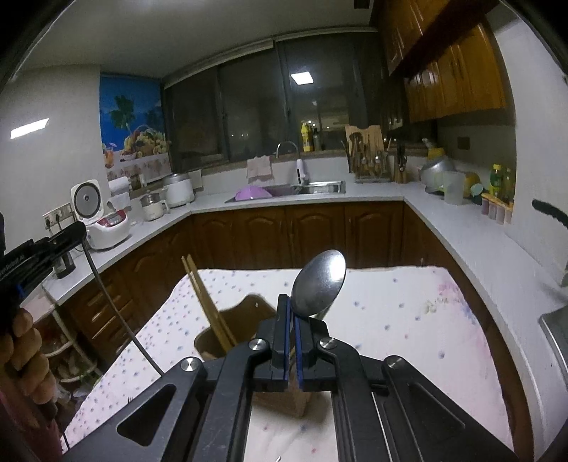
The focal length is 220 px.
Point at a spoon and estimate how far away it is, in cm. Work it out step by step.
Location: (318, 283)
Edges: (298, 315), (338, 251)
Apparent size = sqrt((338 - 298)^2 + (315 - 251)^2) = 75 px
Actual size: about 3.7 cm
Depth = focal length * actual size / apparent size = 220 * 3.7 / 75 = 10.9 cm
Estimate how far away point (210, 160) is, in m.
2.007
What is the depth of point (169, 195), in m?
1.573
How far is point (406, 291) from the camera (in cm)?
46.4
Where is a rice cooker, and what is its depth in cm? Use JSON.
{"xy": [178, 189], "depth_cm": 159.0}
